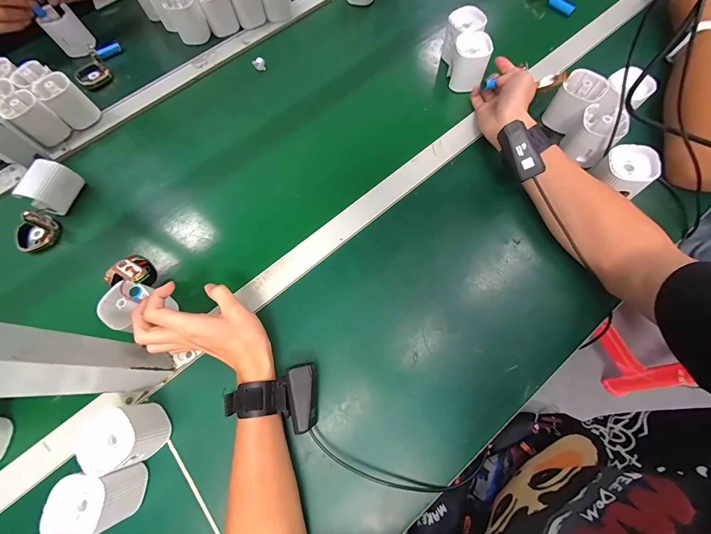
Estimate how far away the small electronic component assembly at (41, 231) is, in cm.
45.3
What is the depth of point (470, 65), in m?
0.477
